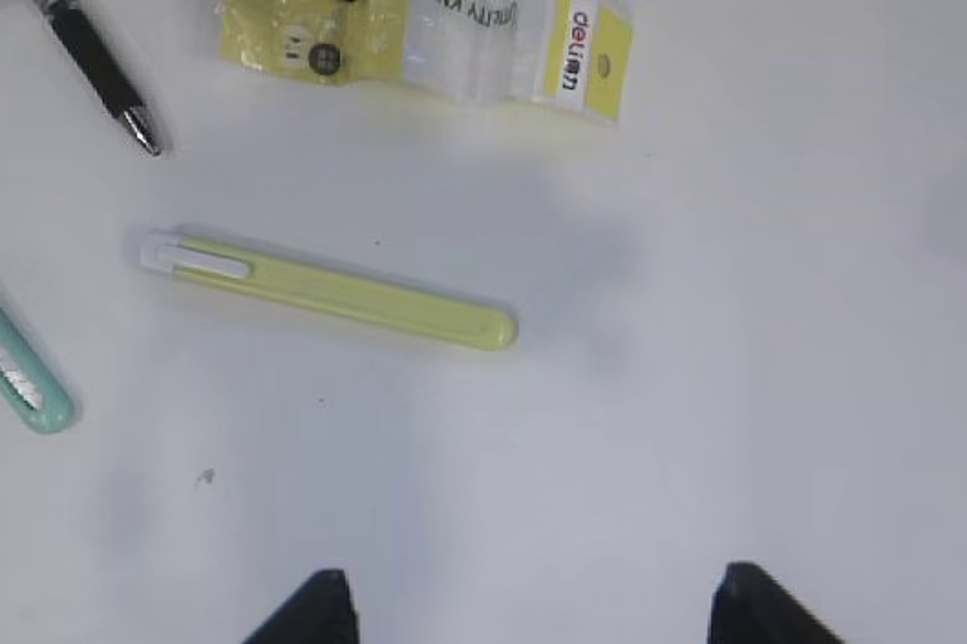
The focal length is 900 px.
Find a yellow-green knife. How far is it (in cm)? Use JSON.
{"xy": [198, 260], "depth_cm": 30.5}
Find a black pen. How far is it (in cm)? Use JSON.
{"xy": [114, 86], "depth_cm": 30.6}
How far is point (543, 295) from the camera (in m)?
0.321
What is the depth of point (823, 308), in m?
0.323
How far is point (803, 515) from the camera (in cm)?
32.7
